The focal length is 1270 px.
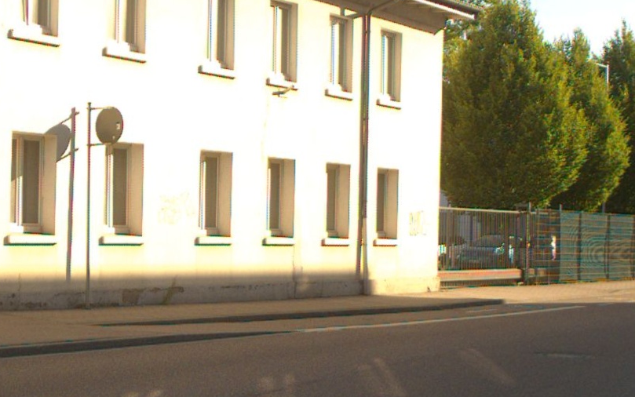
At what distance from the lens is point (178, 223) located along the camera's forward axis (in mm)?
22707

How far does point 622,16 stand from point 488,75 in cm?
1173

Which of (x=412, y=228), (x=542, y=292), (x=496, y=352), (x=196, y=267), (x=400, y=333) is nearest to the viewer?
(x=496, y=352)

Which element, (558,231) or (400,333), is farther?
(558,231)

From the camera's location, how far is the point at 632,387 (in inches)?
550

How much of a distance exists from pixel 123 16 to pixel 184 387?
10825 millimetres

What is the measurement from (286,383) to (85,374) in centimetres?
204

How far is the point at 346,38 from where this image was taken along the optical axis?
1106 inches

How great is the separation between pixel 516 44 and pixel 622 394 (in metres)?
25.6

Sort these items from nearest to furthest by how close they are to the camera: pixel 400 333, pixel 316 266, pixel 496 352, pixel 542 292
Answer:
pixel 496 352, pixel 400 333, pixel 316 266, pixel 542 292

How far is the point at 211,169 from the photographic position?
79.9 feet

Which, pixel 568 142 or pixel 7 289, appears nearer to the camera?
pixel 7 289

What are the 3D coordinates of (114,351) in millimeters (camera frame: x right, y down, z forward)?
(-2409, 1730, 14927)

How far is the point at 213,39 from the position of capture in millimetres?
23924

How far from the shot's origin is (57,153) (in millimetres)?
20108

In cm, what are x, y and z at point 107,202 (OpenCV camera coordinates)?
(-352, 6, 2109)

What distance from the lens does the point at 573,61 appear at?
4225 cm

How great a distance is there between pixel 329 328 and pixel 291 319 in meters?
1.99

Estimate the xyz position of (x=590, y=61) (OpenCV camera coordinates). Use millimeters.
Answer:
(8791, -4236, 42587)

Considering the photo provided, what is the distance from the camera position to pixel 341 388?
41.1 ft

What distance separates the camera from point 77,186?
67.0ft

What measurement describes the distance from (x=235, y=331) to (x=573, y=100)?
26.2 m

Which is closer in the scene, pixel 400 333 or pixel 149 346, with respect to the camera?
pixel 149 346
